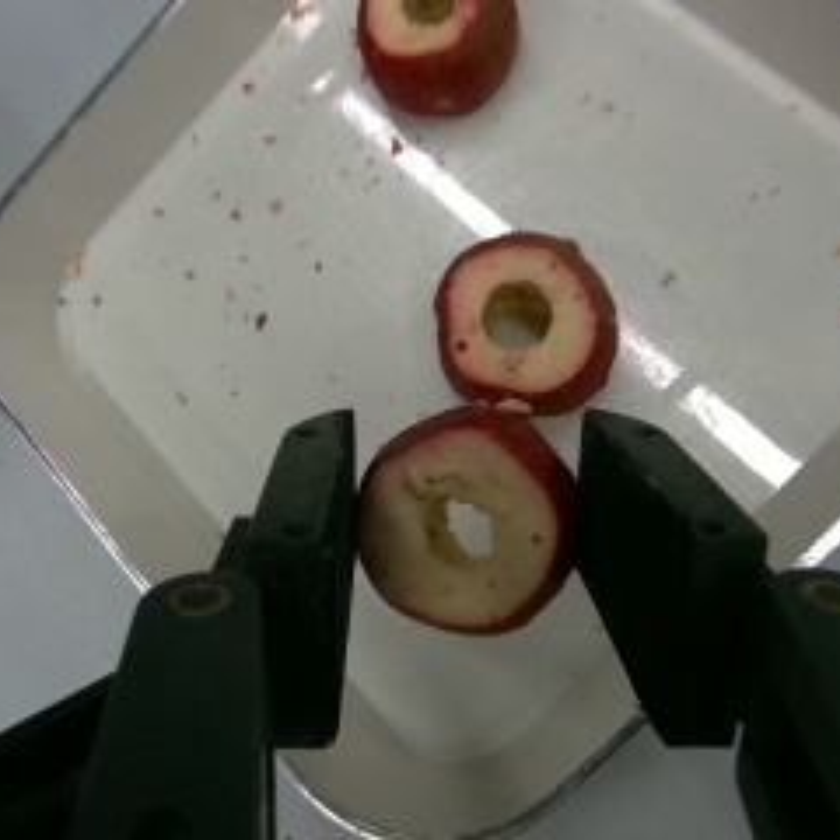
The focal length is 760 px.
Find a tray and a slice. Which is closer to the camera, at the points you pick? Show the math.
Tray: at (803, 180), depth ≈ 12.9 cm
Slice: at (470, 470), depth ≈ 8.3 cm
Depths: 8.3 < 12.9
Closer to the camera: slice
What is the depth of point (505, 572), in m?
0.081
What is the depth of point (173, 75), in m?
0.155
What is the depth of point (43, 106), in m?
0.178
